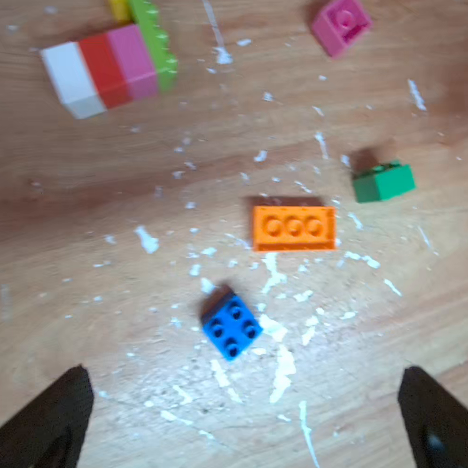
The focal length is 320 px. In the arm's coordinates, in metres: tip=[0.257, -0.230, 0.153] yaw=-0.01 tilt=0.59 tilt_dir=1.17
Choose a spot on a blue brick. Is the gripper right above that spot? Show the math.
Blue brick: at (231, 328)
Where the gripper would land: (196, 293)
Gap right in the picture ≈ 0.021 m
Gap up in the picture ≈ -0.019 m
Picture right, in the arm's axes = (cos(yaw), sin(yaw)) = (cos(-0.01), sin(-0.01)) = (1.000, -0.010)
Picture up, in the arm's axes = (-sin(yaw), cos(yaw)) = (0.010, 1.000)
Move = gap right · picture right + gap up · picture up = 0.021 · (1.000, -0.010) + (-0.019) · (0.010, 1.000) = (0.021, -0.019) m
New position = tip + move = (0.257, -0.230) + (0.021, -0.019) = (0.278, -0.249) m
Length of the move = √(0.021² + (-0.019)²) = 0.028 m
Lined up (within 0.02 m)? 0.028 ≥ 0.02, so no
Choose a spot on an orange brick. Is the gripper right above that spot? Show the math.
Orange brick: at (293, 228)
Where the gripper would land: (196, 293)
Gap right in the picture ≈ 0.072 m
Gap up in the picture ≈ 0.044 m
Picture right, in the arm's axes = (cos(yaw), sin(yaw)) = (cos(-0.01), sin(-0.01)) = (1.000, -0.010)
Picture up, in the arm's axes = (-sin(yaw), cos(yaw)) = (0.010, 1.000)
Move = gap right · picture right + gap up · picture up = 0.072 · (1.000, -0.010) + 0.044 · (0.010, 1.000) = (0.072, 0.043) m
New position = tip + move = (0.257, -0.230) + (0.072, 0.043) = (0.329, -0.187) m
Length of the move = √(0.072² + 0.043²) = 0.084 m
Lined up (within 0.02 m)? 0.084 ≥ 0.02, so no
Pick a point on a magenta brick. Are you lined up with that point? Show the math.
Magenta brick: at (340, 24)
Where the gripper would land: (196, 293)
Gap right in the picture ≈ 0.106 m
Gap up in the picture ≈ 0.190 m
Picture right, in the arm's axes = (cos(yaw), sin(yaw)) = (cos(-0.01), sin(-0.01)) = (1.000, -0.010)
Picture up, in the arm's axes = (-sin(yaw), cos(yaw)) = (0.010, 1.000)
Move = gap right · picture right + gap up · picture up = 0.106 · (1.000, -0.010) + 0.190 · (0.010, 1.000) = (0.108, 0.189) m
New position = tip + move = (0.257, -0.230) + (0.108, 0.189) = (0.365, -0.041) m
Length of the move = √(0.108² + 0.189²) = 0.218 m
Lined up (within 0.02 m)? 0.218 ≥ 0.02, so no
